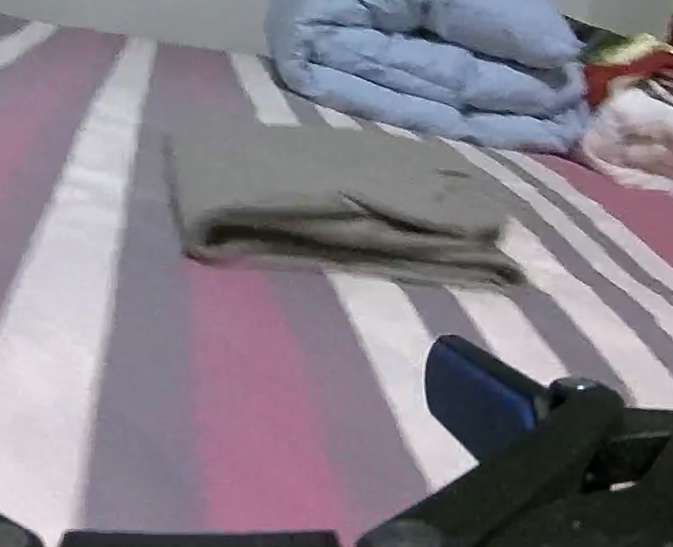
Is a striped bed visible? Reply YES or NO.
YES
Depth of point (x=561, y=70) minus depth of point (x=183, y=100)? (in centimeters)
28.4 cm
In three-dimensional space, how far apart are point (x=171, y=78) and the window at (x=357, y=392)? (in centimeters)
can't see any window
